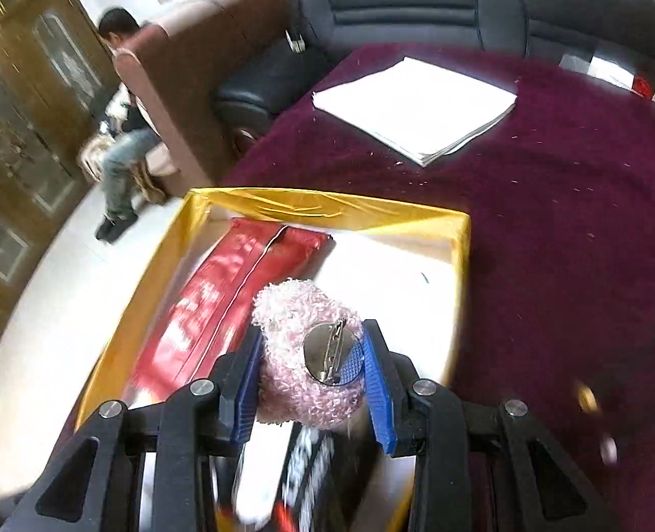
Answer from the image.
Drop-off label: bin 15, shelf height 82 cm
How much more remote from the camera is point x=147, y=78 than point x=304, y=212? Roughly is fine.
568 mm
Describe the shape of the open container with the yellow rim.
It is a rectangular, open-topped box.
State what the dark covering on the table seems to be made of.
It seems to be made of a soft, velvety fabric.
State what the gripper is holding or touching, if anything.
The gripper is holding a fluffy pink item with a round metal pin back.
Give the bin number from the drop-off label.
Bin 15
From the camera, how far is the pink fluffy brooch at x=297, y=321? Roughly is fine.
107 mm
